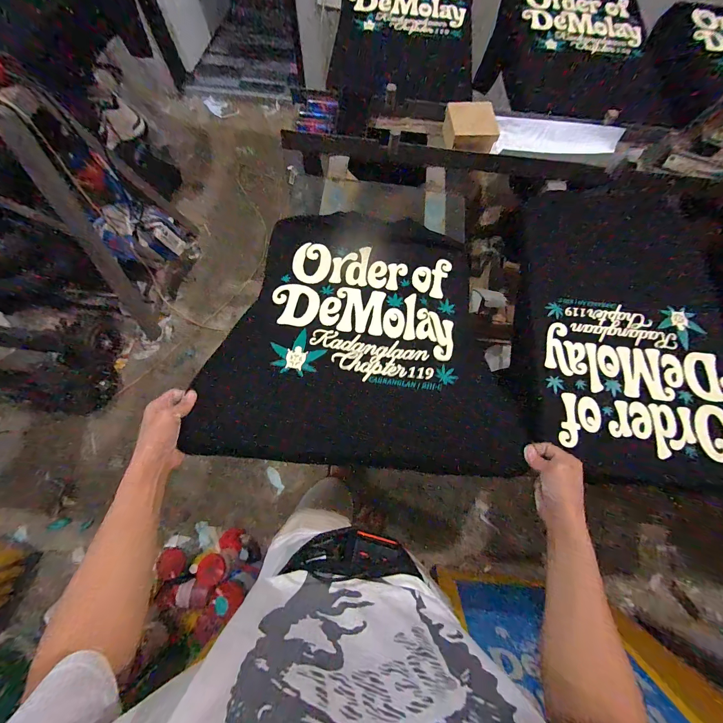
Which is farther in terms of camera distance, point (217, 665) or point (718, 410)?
point (718, 410)

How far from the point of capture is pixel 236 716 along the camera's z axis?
0.211 m

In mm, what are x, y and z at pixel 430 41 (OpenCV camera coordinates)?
(217, -1011, 1003)

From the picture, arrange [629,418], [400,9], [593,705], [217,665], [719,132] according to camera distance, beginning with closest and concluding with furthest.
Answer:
[217,665] < [593,705] < [629,418] < [719,132] < [400,9]

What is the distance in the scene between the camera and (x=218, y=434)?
490 millimetres

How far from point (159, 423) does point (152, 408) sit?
0.98 inches

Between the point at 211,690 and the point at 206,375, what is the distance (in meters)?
0.367

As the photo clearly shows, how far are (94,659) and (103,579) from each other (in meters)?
0.108

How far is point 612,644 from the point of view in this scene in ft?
1.151

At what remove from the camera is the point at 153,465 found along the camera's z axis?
0.427 meters

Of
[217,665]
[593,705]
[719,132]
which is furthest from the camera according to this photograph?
[719,132]

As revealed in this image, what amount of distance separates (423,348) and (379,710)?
460mm

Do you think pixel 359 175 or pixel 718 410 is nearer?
pixel 718 410

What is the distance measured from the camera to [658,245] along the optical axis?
2.295 ft

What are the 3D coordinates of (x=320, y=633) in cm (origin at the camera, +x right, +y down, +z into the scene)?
(-4.3, 28.0, 32.8)

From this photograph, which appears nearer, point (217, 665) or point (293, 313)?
point (217, 665)

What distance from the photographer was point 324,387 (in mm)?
556

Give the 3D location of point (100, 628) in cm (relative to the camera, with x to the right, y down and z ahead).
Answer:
(-27.5, 28.3, 33.6)

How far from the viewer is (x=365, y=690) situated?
0.261 meters

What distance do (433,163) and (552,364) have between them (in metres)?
0.580

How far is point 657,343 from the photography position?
64.5 cm

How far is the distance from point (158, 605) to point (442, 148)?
3.410ft

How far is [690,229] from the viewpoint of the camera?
2.308 ft
